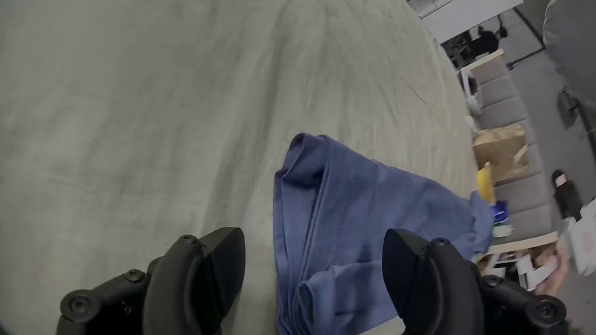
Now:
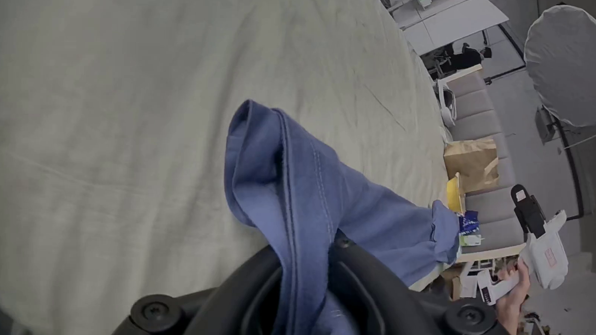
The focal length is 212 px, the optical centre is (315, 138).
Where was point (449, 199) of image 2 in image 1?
[481, 190]
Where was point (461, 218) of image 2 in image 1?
[494, 209]
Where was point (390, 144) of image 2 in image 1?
[429, 135]
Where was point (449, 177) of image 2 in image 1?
[479, 167]
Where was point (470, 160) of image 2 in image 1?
[499, 148]
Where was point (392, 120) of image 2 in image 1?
[428, 111]
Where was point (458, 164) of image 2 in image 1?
[488, 153]
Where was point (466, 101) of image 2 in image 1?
[490, 88]
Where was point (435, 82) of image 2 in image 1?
[458, 70]
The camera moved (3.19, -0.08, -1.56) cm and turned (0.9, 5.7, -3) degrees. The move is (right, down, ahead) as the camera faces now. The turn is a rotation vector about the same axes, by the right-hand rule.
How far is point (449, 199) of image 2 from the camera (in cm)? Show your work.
In image 1: (481, 190)
Lens distortion: too large to triangulate
Depth ≈ 72.4 cm
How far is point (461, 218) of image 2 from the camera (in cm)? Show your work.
In image 1: (494, 209)
Lens distortion: too large to triangulate
Depth ≈ 87.8 cm
